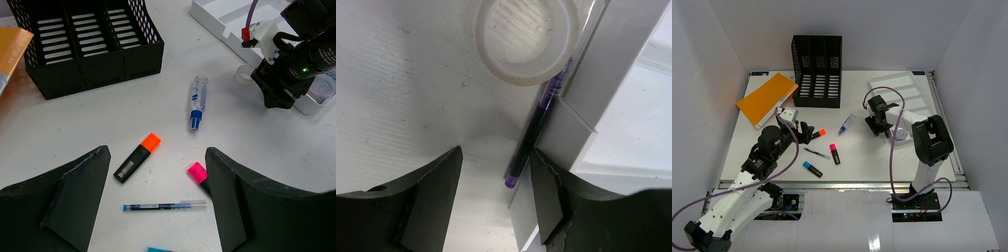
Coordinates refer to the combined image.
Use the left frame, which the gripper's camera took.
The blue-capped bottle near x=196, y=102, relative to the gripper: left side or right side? right
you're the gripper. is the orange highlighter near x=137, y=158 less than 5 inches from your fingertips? nope
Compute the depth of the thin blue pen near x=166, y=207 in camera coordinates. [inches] about 13.5 inches
